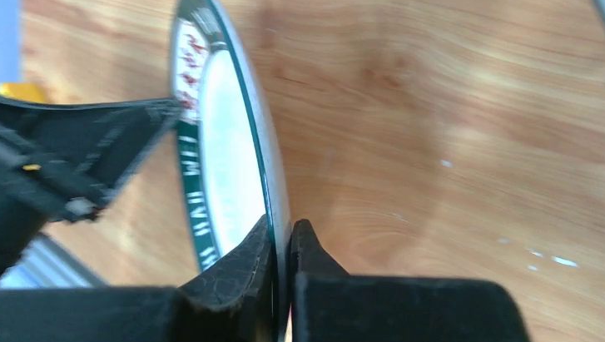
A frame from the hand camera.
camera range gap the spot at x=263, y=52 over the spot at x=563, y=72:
76mm
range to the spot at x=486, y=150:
177mm
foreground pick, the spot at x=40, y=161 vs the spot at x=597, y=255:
the spot at x=597, y=255
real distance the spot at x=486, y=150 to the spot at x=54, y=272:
486mm
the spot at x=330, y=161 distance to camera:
220mm
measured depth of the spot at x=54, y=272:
427mm
